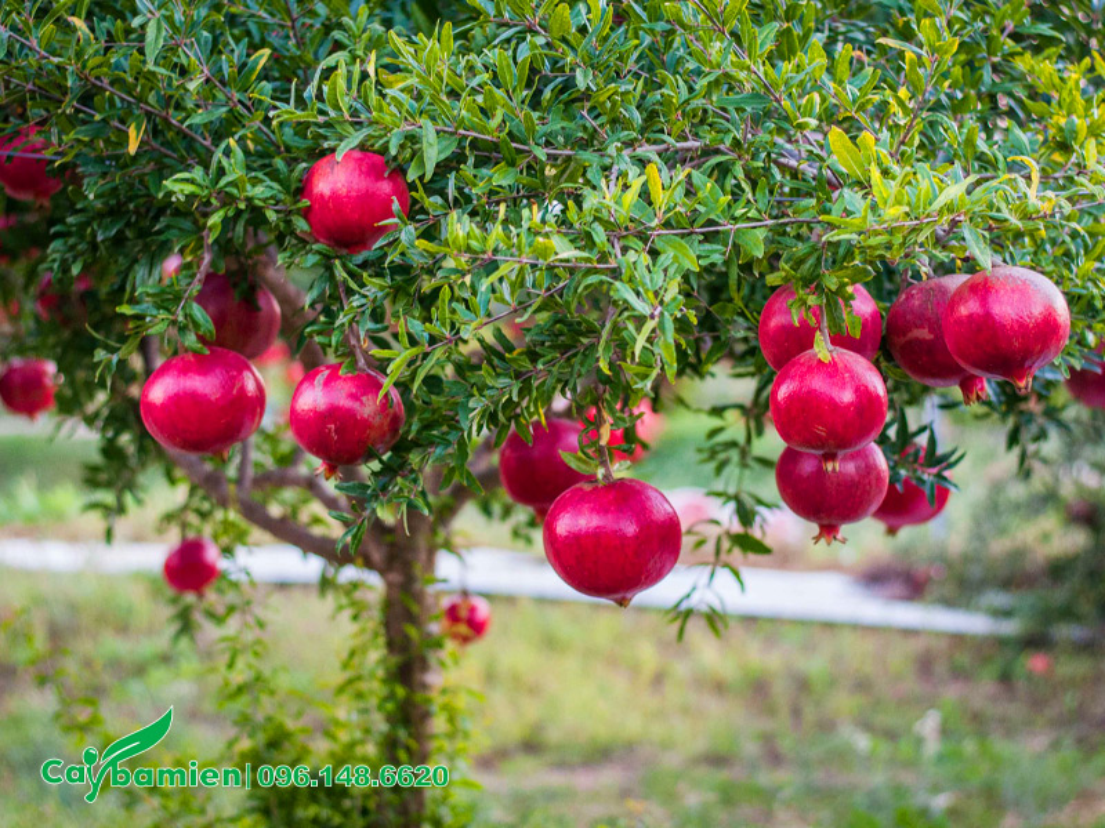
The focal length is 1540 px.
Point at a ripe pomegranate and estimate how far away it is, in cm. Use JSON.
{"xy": [612, 538], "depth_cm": 105.3}
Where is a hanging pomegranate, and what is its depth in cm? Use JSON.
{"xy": [1006, 324], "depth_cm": 98.2}
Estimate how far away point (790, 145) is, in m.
1.06
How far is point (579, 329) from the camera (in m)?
1.05
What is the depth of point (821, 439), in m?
1.00
